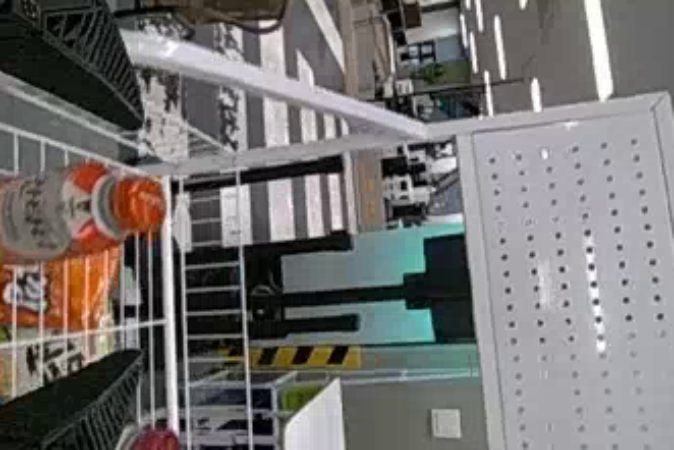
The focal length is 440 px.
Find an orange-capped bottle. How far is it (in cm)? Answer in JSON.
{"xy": [55, 214], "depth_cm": 27.8}
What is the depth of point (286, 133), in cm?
389.4
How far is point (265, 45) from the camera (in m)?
3.666
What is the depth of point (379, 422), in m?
2.070
